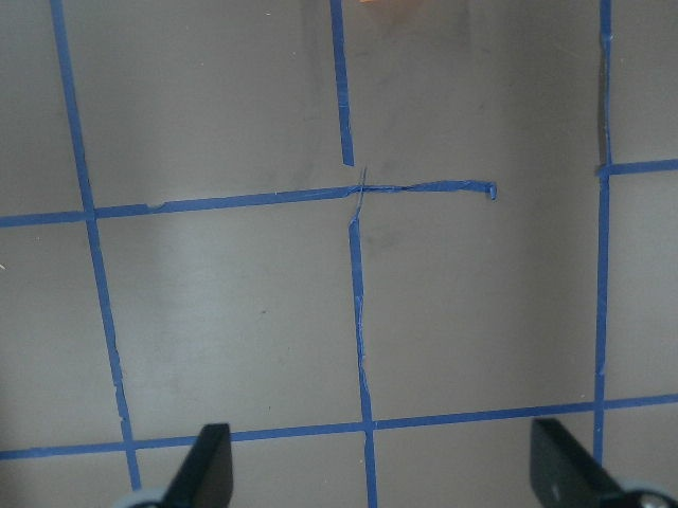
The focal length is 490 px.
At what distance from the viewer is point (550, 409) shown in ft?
1.622

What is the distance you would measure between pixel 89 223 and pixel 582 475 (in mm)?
452

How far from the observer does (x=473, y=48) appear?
43.0cm

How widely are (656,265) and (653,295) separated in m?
0.030

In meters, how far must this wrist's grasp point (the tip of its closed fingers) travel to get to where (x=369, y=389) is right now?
0.336

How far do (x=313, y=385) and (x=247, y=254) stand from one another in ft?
0.476

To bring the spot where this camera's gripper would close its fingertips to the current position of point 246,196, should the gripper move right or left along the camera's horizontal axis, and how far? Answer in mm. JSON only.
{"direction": "left", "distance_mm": 99}

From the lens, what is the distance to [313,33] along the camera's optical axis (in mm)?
426

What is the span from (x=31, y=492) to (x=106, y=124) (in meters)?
0.383

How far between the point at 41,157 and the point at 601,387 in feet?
1.891

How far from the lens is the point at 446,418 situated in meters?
0.495

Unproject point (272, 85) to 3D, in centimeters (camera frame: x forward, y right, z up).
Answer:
(43.3, -6.0, 15.1)

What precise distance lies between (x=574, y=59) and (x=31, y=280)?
537mm

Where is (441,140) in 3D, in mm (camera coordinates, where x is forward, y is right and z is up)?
(444, 91, 105)

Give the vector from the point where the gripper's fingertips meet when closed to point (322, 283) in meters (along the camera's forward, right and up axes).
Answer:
(0.307, -0.029, 0.032)

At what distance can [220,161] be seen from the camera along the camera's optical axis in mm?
445

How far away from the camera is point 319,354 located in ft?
1.575

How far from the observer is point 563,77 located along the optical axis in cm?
43.6

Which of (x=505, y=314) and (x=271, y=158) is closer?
(x=271, y=158)

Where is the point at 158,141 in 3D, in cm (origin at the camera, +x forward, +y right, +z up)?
(44.0, -16.3, 10.3)

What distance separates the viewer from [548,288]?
471 mm

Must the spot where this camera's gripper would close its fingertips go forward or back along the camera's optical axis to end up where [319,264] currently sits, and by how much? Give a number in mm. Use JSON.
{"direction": "forward", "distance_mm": 303}

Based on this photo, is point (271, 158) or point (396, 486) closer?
point (271, 158)

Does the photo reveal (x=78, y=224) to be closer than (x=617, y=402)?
Yes

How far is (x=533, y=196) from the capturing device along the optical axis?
1.491ft
